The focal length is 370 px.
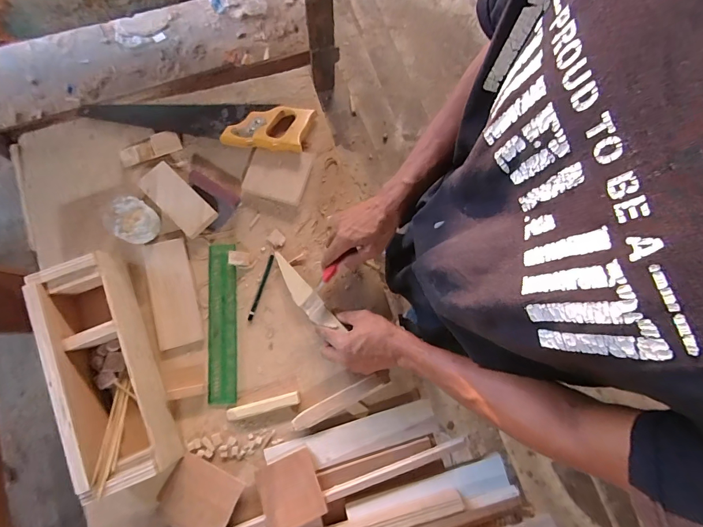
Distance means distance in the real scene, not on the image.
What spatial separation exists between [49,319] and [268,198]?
359mm

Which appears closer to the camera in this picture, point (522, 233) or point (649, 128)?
point (649, 128)

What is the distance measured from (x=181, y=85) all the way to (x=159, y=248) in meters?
0.96

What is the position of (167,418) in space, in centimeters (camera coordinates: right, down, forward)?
(-26.2, 22.1, 52.6)

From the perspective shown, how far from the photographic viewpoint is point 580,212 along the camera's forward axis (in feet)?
0.76

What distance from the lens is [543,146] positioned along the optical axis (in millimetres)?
251

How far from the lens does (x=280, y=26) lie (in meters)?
1.58

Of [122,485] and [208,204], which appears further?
[208,204]

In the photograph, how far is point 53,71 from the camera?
1.53 m

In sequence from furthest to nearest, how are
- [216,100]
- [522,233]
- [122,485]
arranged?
1. [216,100]
2. [122,485]
3. [522,233]

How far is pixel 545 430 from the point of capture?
36.2 centimetres

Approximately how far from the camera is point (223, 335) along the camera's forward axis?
589 mm

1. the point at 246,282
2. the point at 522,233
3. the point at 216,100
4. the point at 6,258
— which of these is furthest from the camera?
the point at 6,258

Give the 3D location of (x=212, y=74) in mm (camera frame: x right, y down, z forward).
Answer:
(-502, -683, 1333)

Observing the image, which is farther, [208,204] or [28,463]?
[28,463]

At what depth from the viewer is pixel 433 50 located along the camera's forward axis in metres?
1.53

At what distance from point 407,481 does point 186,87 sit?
1384 millimetres

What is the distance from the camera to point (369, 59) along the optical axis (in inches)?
62.50

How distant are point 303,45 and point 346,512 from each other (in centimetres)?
167.6

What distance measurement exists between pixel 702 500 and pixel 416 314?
36.3 centimetres

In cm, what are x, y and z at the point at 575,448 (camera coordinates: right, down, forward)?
(20.3, 16.8, 33.4)

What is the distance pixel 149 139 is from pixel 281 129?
228 millimetres

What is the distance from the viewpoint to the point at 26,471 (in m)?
1.19
